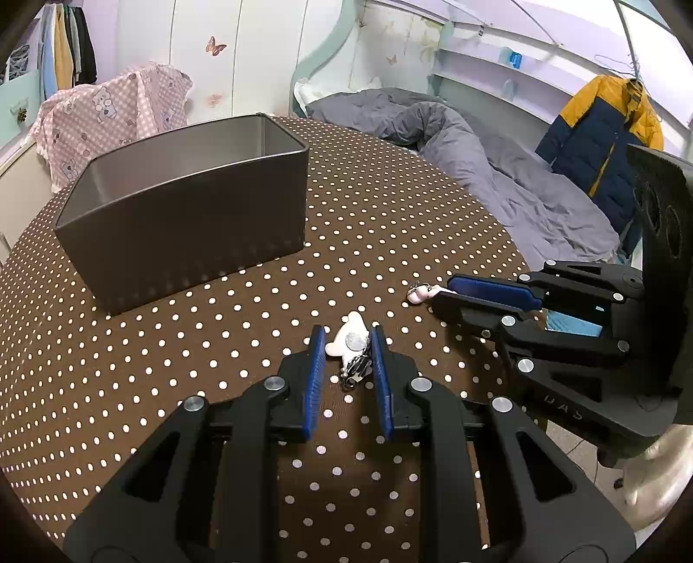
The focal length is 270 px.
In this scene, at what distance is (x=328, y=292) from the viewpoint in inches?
5.90

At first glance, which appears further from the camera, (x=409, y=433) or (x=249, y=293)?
(x=249, y=293)

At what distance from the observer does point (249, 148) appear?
18.7 centimetres

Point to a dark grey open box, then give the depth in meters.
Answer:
[182,208], 0.104 meters

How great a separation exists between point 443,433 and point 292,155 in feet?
0.418

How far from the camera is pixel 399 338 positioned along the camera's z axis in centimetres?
13.5

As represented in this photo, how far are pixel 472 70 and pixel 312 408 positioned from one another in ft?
6.871

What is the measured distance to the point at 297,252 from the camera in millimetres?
169

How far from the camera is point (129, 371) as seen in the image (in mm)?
93

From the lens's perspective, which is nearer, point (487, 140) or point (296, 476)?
point (296, 476)

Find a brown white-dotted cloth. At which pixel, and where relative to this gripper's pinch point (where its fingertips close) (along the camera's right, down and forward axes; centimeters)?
(390, 217), offset (3.4, -7.6, 8.1)

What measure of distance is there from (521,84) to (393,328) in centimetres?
179.2

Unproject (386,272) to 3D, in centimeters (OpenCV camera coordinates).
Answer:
(2.4, 0.3, 16.8)

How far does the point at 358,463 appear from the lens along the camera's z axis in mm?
88

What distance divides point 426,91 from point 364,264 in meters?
2.213

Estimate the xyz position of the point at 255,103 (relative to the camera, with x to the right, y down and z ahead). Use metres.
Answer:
(-0.575, -1.018, 1.354)

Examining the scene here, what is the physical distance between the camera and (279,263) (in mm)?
160

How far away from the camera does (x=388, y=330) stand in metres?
0.138

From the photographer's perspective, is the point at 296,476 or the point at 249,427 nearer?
the point at 249,427
